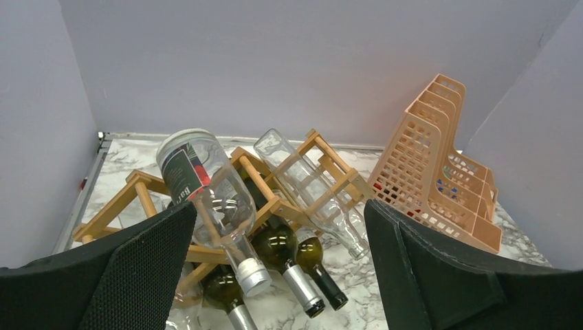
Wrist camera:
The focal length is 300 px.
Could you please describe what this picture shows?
Two dark gripper fingers frame a wooden rack holding glass bottles at an angle, with a peach-coloured slotted plastic holder beside it on a marble-patterned surface.
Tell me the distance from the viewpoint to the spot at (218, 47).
0.686 meters.
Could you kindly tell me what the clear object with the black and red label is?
A clear bottle
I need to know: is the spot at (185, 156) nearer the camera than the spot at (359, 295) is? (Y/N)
Y.
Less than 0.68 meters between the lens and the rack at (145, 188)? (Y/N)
Y.
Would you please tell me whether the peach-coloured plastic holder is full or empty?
It looks empty.
